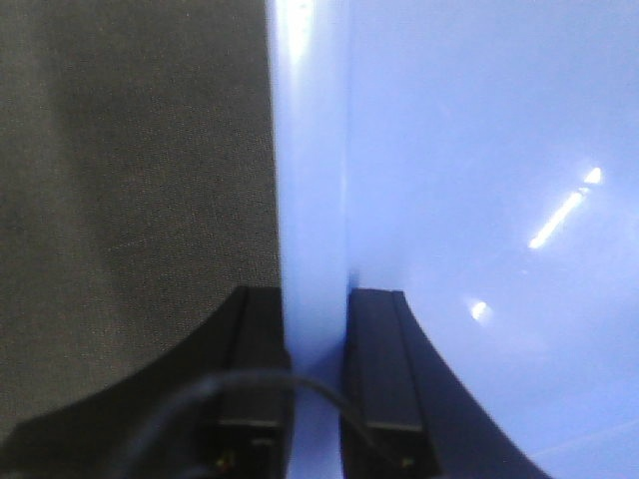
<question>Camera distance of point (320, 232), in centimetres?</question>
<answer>9.9 centimetres.</answer>
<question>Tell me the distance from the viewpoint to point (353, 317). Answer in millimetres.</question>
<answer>98 millimetres.</answer>
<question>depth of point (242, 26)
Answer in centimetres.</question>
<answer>38.5 centimetres.</answer>
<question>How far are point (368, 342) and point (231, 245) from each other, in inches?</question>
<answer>10.1 inches.</answer>
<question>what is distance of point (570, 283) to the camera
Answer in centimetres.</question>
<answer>17.0 centimetres.</answer>
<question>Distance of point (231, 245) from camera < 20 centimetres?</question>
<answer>No.</answer>
